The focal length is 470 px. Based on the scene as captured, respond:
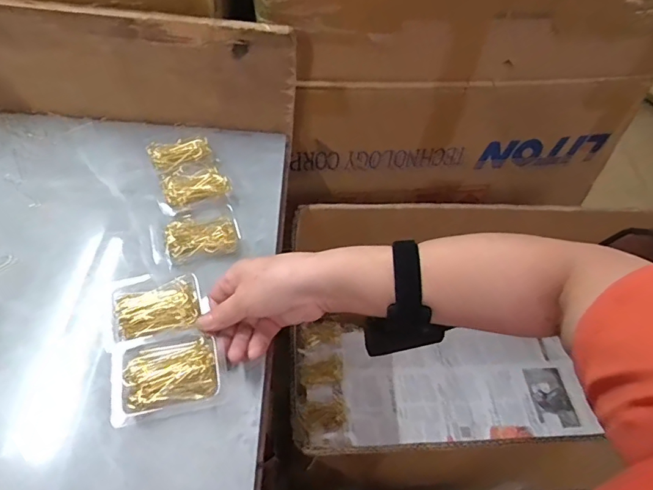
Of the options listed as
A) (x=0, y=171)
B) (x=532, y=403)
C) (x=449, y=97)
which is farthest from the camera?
(x=532, y=403)

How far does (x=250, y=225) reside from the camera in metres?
0.523

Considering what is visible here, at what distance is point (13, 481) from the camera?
35.0 cm

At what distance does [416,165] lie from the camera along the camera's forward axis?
2.502 feet

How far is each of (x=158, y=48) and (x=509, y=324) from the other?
477 millimetres

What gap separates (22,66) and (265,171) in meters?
0.315

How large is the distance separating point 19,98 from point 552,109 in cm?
75.4

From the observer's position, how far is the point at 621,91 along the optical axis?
0.699 meters

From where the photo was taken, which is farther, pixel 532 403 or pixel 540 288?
pixel 532 403

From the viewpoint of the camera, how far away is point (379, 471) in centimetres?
56.8

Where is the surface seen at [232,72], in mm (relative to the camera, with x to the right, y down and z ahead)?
(-114, -209, 565)

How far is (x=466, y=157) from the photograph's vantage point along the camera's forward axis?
763 millimetres

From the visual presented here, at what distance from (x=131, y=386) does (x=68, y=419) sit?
5.8cm

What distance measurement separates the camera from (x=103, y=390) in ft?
1.294

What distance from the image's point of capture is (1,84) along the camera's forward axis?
0.587 metres

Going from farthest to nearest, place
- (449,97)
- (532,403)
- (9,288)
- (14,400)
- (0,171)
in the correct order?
1. (532,403)
2. (449,97)
3. (0,171)
4. (9,288)
5. (14,400)

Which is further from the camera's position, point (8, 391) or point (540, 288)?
point (8, 391)

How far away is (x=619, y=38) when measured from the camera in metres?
0.672

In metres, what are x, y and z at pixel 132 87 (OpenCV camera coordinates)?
(-0.243, -0.197, 0.584)

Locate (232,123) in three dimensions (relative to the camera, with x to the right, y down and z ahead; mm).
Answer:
(-127, -163, 629)

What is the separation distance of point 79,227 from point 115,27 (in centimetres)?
22.6

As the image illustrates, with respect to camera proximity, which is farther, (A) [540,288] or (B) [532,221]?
(B) [532,221]

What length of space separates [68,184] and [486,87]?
22.04 inches
